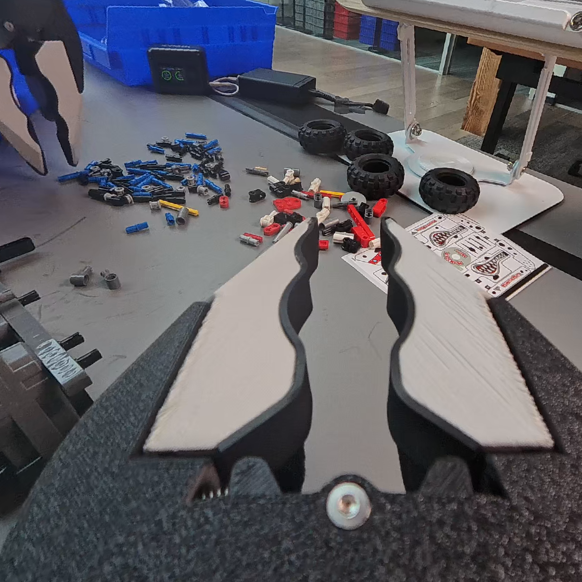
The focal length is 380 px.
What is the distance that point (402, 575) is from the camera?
0.047 meters

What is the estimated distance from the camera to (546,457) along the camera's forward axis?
0.058 metres

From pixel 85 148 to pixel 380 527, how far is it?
478mm

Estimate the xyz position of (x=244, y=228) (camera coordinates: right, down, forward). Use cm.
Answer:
(-3.5, -5.4, 32.3)

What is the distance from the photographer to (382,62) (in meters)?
3.876

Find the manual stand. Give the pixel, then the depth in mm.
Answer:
(478, 12), 250 mm

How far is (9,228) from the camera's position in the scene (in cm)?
32.4

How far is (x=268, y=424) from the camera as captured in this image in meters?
0.070

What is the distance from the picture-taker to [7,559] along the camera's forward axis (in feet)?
0.201

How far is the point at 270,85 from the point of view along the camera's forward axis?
557 mm

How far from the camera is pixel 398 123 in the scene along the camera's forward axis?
1.709 feet

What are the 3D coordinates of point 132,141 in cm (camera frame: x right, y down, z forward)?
(-17.2, -17.1, 45.0)

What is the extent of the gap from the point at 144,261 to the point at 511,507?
0.282m
